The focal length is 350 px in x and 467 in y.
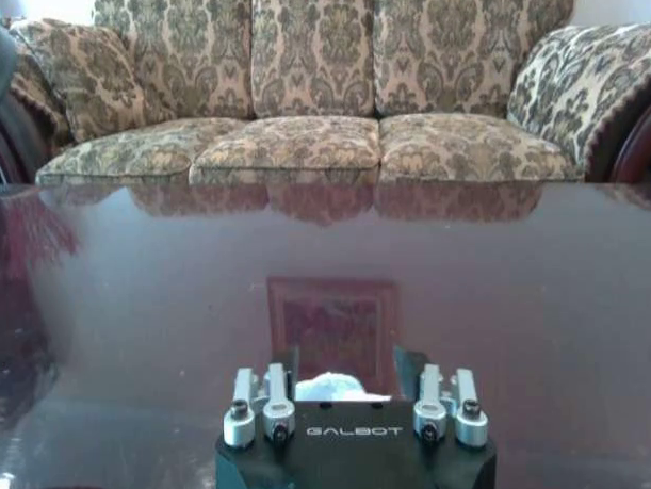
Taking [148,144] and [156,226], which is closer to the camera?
[156,226]

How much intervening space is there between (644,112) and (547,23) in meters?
0.620

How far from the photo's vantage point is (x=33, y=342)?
0.316 meters

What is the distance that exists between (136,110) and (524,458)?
4.969ft

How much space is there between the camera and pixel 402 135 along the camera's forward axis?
1.093 metres

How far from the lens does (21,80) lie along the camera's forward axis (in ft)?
3.705

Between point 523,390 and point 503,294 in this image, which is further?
point 503,294

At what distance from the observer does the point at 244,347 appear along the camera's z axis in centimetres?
30.0

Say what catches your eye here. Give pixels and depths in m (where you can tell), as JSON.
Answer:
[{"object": "square inlay", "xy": [331, 316], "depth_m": 0.330}, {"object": "glossy bench", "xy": [513, 308], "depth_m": 0.327}, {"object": "white wrapper", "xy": [328, 387]}]

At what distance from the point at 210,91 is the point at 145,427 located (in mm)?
1464

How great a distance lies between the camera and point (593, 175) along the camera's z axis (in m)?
0.877

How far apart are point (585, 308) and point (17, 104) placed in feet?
4.966

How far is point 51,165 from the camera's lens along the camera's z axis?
1095 mm

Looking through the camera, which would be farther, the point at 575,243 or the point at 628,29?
the point at 628,29

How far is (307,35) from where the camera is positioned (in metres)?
1.445

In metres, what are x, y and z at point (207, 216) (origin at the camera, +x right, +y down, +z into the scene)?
(-0.185, -0.033, 0.542)

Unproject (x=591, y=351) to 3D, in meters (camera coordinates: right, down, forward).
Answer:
(0.215, 0.065, 0.279)

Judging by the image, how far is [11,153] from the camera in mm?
1130
